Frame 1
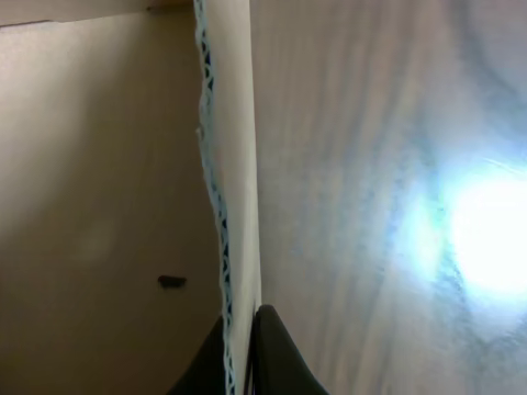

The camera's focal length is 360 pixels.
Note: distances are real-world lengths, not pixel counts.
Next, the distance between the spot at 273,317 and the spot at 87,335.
~11.1 cm

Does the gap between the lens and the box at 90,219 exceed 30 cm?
no

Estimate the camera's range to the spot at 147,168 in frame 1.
~15.0 cm

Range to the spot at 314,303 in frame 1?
~15.4 cm

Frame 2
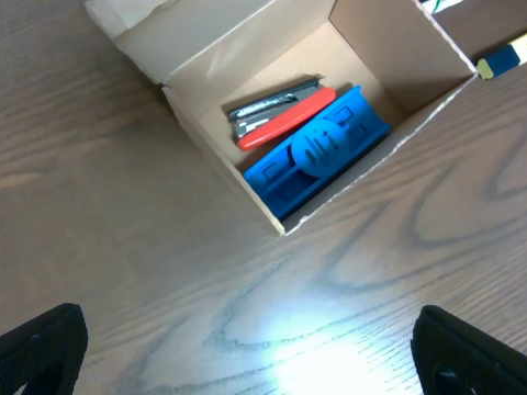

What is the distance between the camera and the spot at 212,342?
~32.8 cm

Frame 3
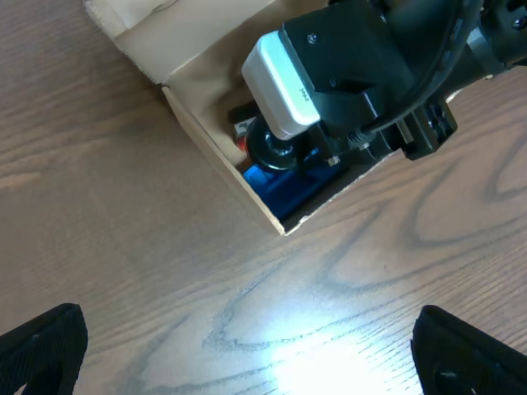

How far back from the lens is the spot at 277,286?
~33.9 cm

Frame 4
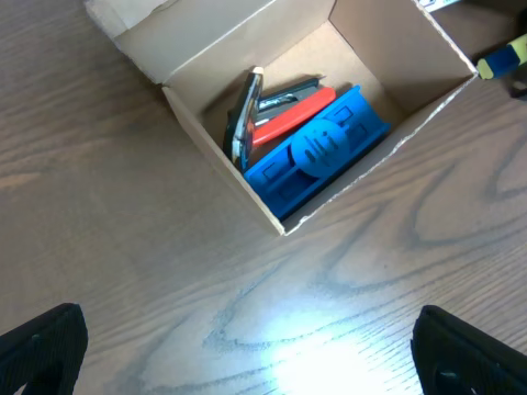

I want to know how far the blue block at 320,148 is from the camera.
~32.5 cm

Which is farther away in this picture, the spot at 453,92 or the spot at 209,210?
the spot at 209,210

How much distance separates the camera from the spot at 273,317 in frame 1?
~8.4 cm

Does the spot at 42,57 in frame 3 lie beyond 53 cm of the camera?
no

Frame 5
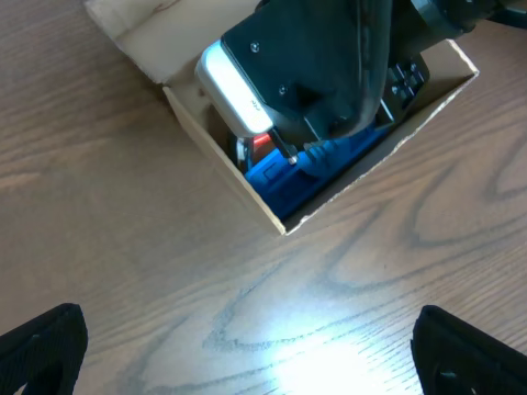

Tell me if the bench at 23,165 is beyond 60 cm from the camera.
no

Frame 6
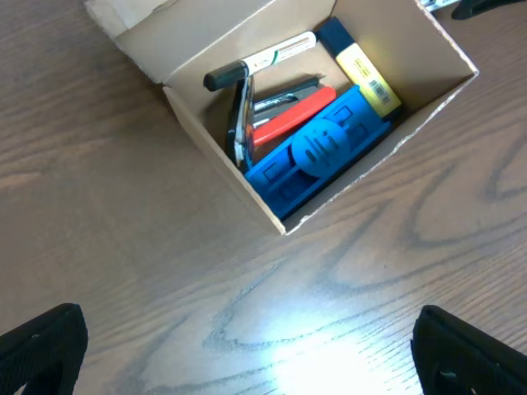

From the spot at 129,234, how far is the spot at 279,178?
~15.0 cm

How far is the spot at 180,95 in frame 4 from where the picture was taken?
~28.4 cm

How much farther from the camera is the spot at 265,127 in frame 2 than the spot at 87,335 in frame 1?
17.6 cm

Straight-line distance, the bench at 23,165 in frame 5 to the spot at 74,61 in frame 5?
~11.4 cm

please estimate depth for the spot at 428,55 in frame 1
~14.3 cm

